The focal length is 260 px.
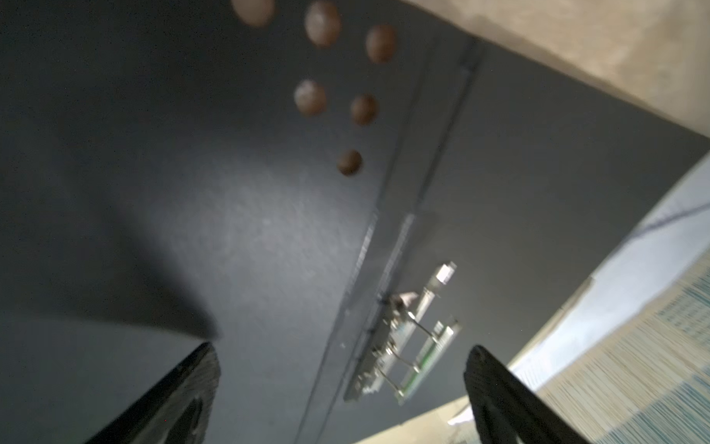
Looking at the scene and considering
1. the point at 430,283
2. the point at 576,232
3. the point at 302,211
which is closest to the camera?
the point at 302,211

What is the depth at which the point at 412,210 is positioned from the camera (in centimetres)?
10.6

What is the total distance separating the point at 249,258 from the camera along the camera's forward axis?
3.49 inches

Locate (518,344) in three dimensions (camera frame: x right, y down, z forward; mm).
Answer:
(176, 123, 284)

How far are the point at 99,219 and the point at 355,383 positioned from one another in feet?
0.53

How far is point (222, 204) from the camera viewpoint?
7.4 cm

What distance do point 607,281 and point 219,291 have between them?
365 millimetres

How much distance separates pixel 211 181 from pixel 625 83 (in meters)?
0.17

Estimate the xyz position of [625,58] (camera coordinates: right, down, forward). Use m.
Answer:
(0.111, -0.063, 0.106)

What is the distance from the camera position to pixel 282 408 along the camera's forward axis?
0.520 ft

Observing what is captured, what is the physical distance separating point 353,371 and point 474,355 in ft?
0.32

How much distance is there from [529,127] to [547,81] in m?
0.02

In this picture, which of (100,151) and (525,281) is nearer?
(100,151)

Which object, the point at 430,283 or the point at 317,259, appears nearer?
the point at 317,259

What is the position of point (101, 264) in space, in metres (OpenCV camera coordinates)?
(-0.070, 0.011, 0.071)

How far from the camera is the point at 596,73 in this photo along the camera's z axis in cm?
10.5

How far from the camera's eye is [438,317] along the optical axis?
16.9 centimetres

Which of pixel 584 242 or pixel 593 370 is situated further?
pixel 593 370

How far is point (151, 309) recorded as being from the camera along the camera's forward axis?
0.09m

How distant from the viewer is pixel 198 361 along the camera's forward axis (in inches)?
3.27

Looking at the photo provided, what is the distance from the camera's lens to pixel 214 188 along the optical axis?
2.81 inches

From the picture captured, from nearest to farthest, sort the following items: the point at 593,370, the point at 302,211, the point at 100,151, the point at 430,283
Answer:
the point at 100,151 < the point at 302,211 < the point at 430,283 < the point at 593,370

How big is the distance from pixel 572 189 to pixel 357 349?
0.480 ft
